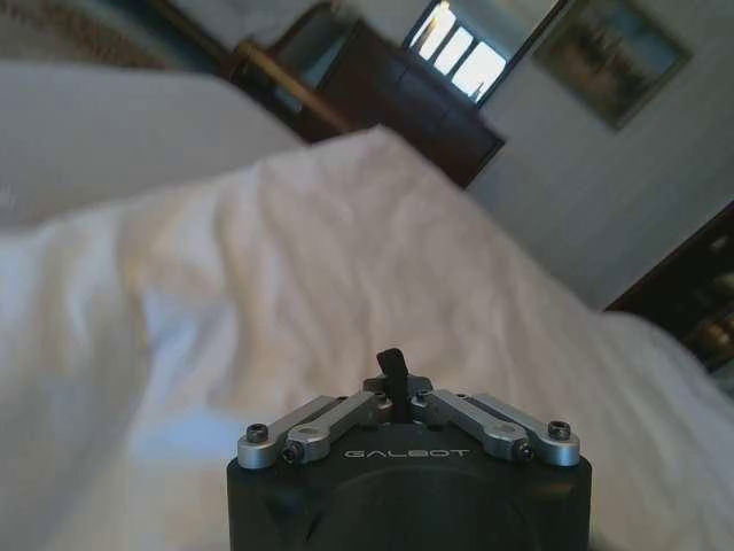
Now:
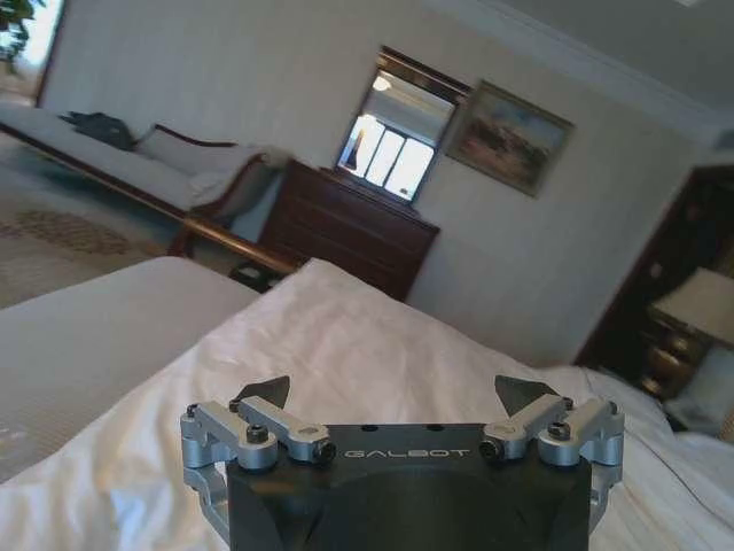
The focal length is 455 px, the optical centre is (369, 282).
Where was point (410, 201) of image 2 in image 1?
[476, 104]
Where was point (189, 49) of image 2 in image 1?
out of view
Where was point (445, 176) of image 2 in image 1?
[523, 85]
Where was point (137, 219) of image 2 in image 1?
[176, 51]
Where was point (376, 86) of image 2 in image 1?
out of view
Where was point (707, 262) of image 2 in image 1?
out of view
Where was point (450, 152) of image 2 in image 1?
[537, 56]
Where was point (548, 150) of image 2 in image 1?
[653, 78]
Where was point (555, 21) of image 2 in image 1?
out of view
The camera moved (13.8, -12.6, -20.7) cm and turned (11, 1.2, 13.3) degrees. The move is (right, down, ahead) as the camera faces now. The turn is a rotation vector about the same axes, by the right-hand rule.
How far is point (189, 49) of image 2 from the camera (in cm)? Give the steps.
In image 1: out of view, so can't triangulate
Depth ≈ 342.2 cm
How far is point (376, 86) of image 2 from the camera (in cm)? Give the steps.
In image 1: out of view, so can't triangulate
Depth ≈ 339.7 cm
